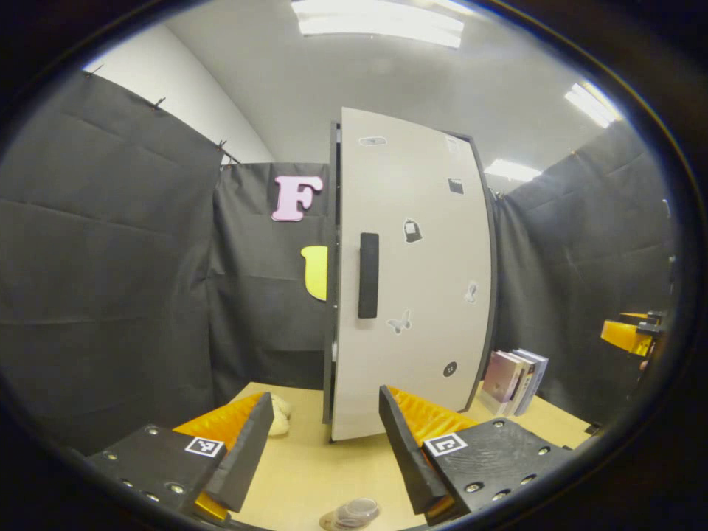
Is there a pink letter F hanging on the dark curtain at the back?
Yes, a pink letter F is up on the dark curtain.
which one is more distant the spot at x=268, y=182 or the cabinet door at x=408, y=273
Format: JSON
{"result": "spot at x=268, y=182"}
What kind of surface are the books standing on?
A light wooden tabletop
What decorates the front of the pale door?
It has several small stickers scattered across it, including one that looks like a butterfly.
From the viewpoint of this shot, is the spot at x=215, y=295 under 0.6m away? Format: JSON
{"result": false}
